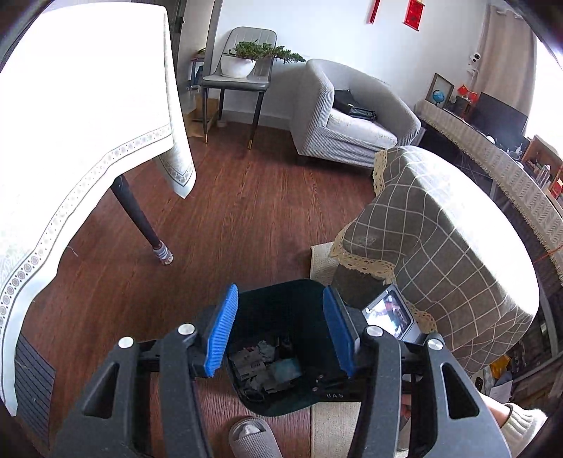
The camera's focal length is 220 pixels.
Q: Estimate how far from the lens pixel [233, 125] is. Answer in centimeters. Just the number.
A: 153.1
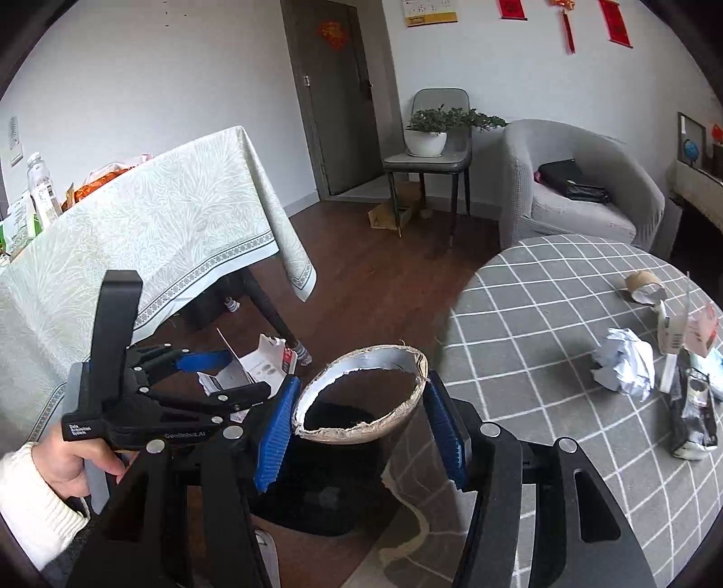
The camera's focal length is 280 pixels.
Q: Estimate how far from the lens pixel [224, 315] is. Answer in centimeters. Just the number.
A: 118.7
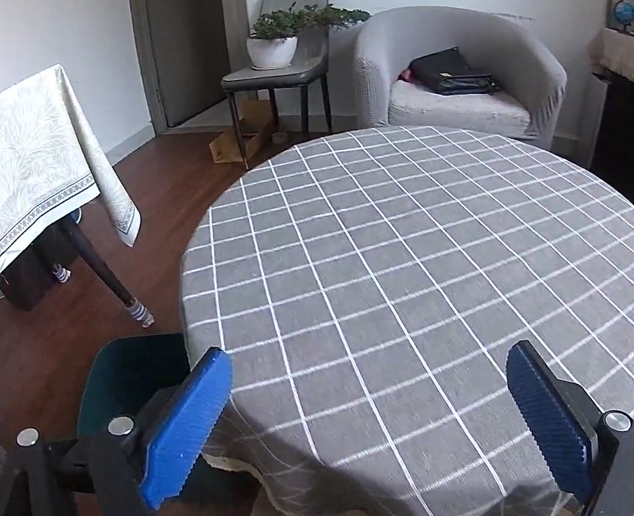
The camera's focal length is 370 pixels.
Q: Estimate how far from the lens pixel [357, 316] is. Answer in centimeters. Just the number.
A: 25.6
